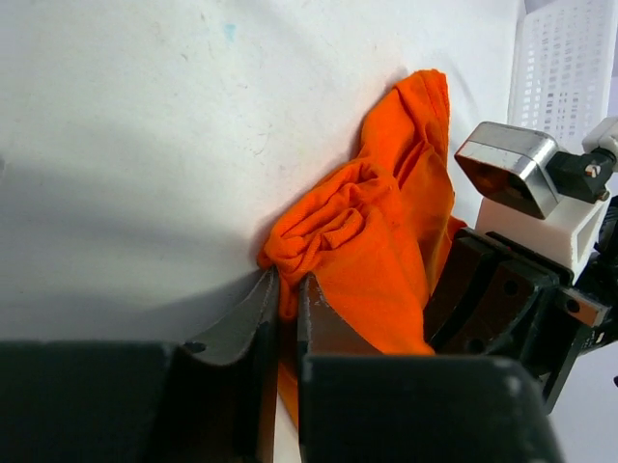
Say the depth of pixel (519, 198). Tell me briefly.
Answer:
17.5 centimeters or so.
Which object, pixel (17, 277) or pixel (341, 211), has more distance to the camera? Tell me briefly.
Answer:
My answer is pixel (341, 211).
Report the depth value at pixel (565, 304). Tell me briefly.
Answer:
17.1 centimeters, roughly.
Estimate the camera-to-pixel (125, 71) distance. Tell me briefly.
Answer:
10.0 centimeters, roughly.
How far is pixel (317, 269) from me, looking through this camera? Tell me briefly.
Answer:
Roughly 15.0 centimeters.
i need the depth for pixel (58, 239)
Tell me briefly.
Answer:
Close to 9.1 centimeters.
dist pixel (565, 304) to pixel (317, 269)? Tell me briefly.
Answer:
11.7 centimeters
